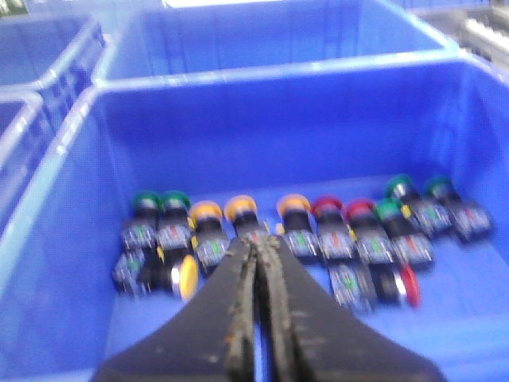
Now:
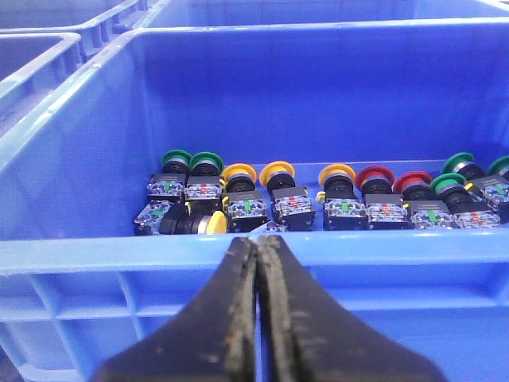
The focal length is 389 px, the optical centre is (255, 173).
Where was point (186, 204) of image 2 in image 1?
[158, 249]
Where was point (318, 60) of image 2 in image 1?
[269, 104]
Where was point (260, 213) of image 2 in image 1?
hidden
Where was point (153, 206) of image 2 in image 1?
[127, 255]
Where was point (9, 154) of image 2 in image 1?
[4, 275]
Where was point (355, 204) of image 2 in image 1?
[309, 236]
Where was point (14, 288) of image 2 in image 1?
out of view
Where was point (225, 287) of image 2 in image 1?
on the gripper
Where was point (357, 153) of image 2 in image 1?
[311, 177]
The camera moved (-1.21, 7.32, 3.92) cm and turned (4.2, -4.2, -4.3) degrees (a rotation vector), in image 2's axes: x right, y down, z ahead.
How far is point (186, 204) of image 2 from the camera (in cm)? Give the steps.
Match in image 1: (158, 249)
Lens distortion: small
With the camera's turn undone = (158, 249) rotated by (-4.2, 4.2, 4.3) degrees = (180, 271)
Disparity in y = 271 − 204 = 67 px
Pixels from centre = 271 − 173 = 98 px
Depth = (focal length × move down − pixels from centre × move ahead) / disparity = (389 × 7.32 − 98 × 3.92) / 67 = (2847.48 − 384.16) / 67 = 2463.32 / 67 = 36.8 cm
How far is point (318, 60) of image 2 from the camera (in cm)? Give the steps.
Match in image 1: (269, 104)
Lens distortion: small
With the camera's turn undone = (269, 104) rotated by (-4.2, 4.2, 4.3) degrees = (301, 135)
Disparity in y = 135 − 60 = 75 px
Pixels from centre = 135 − 173 = -38 px
Depth = (focal length × move down − pixels from centre × move ahead) / disparity = (389 × 7.32 − (-38) × 3.92) / 75 = (2847.48 − (-148.96)) / 75 = 2996.44 / 75 = 40.0 cm
